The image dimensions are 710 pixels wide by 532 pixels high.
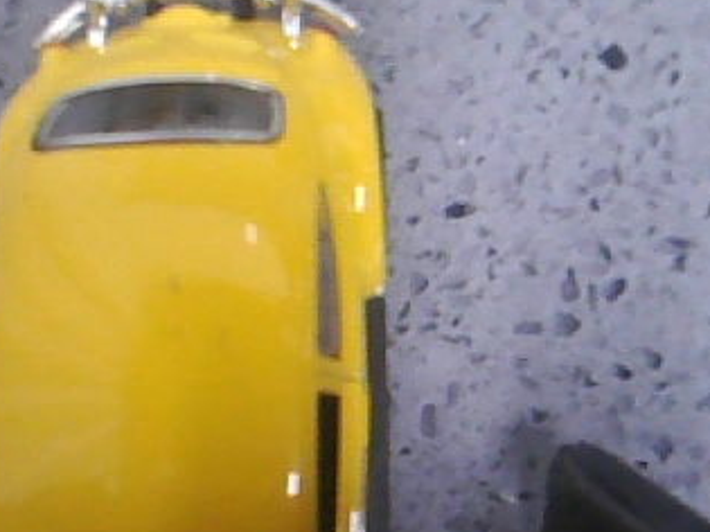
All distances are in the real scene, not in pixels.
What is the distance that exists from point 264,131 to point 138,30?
2.1 centimetres

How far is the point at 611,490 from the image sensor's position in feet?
0.34

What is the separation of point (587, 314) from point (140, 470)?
0.212 ft

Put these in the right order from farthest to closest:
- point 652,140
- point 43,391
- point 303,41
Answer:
point 652,140 → point 303,41 → point 43,391

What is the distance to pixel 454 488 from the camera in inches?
5.38

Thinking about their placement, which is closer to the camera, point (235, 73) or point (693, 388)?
point (235, 73)

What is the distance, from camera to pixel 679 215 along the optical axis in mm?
143

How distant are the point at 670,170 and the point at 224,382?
0.231 feet

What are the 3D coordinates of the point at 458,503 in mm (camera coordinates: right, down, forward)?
(12, 29, 136)

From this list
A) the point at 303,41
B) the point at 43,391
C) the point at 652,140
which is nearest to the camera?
the point at 43,391

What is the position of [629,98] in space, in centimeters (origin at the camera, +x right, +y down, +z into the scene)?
(3.4, -2.1, 14.6)

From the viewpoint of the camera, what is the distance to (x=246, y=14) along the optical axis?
0.433 ft

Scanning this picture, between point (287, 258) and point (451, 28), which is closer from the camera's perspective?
point (287, 258)

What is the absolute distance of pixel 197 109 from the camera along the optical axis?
0.11 m

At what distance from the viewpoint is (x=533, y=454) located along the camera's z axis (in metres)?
0.14

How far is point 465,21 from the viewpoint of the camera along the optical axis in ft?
0.49

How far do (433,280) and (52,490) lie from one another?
0.196 ft

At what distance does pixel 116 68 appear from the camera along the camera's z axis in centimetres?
11.1

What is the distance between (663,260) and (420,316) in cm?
3.0

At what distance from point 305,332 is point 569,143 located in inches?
2.20

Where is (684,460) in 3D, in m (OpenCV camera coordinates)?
(0.038, 0.023, 0.137)

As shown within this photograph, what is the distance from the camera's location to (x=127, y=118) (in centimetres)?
10.7

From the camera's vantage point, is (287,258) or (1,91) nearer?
(287,258)
